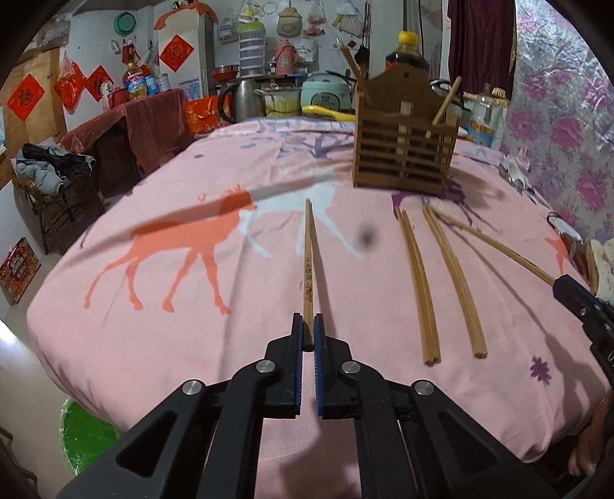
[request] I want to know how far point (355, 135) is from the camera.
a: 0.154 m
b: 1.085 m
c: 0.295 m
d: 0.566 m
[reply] c: 0.295 m
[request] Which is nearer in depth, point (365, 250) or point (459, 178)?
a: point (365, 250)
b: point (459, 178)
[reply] a: point (365, 250)
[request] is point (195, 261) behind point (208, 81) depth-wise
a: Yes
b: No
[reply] b: No
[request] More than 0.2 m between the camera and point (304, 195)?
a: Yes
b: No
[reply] a: Yes
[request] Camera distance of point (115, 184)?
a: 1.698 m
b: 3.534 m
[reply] a: 1.698 m
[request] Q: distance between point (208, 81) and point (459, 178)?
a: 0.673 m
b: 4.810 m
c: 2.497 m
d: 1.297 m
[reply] c: 2.497 m
